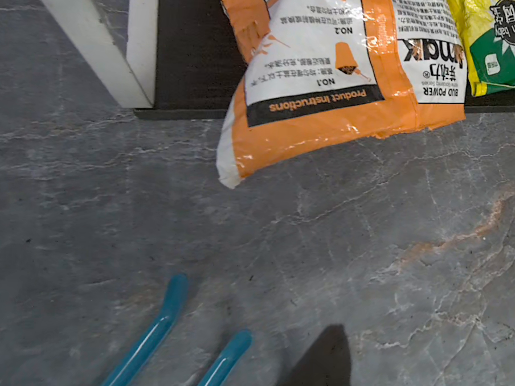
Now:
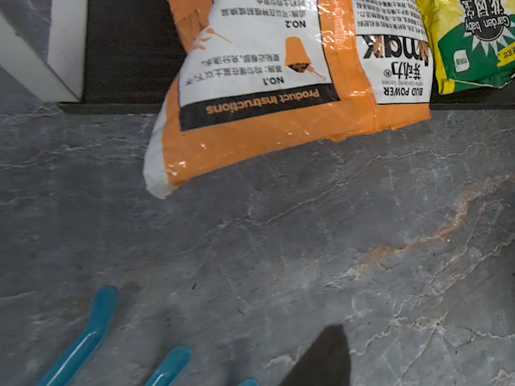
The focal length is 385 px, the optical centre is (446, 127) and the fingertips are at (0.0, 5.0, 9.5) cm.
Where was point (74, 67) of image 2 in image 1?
[148, 77]
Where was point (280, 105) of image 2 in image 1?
[332, 104]
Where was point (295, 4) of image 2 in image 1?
[343, 12]
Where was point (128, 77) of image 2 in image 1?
[192, 86]
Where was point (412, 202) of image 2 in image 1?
[448, 201]
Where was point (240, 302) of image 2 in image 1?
[292, 294]
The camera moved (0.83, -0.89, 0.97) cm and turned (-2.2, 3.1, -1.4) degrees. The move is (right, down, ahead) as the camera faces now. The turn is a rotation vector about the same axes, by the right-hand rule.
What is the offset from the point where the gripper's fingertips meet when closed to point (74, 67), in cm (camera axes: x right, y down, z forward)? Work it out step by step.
Match in image 1: (148, 77)
Lens distortion: small
Without the rotation = (148, 77) rotated by (2.2, -3.1, 1.4) degrees = (113, 51)
Shift in x = 113 - 74 = 39 px
Pixels from centre = 113 - 446 = -333 px
Depth = (focal length * move right - pixels from centre * move ahead) / shift = (385 * 0.83 - (-333) * 0.97) / 39 = (319.55 - (-323.01)) / 39 = 642.56 / 39 = 16.5 cm
Right of the camera ≈ -16.0 cm
Down from the camera ≈ -2.4 cm
Offset = (right, down, depth) - fingertips = (-16.0, -2.4, 16.5) - (0.0, 5.0, 9.5) = (-16.0, -7.4, 7.0) cm
Between the fingers? no
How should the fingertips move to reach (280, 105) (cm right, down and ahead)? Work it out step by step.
Match in image 1: (332, 104)
Lens distortion: small
Without the rotation = (332, 104) rotated by (2.2, -3.1, 1.4) degrees = (309, 85)
Shift in x = 309 - 280 = 29 px
Pixels from centre = 309 - 446 = -137 px
Depth = (focal length * move right - pixels from centre * move ahead) / shift = (385 * 0.83 - (-137) * 0.97) / 29 = (319.55 - (-132.89)) / 29 = 452.44 / 29 = 15.6 cm
Right of the camera = (x - centre x) * depth / focal length = (280 - 446) * 15.6 / 385 = -6.7 cm
Down from the camera = (y - centre y) * depth / focal length = (105 - 127) * 15.6 / 385 = -0.9 cm
Offset = (right, down, depth) - fingertips = (-6.7, -0.9, 15.6) - (0.0, 5.0, 9.5) = (-6.7, -5.9, 6.1) cm
Between the fingers? no
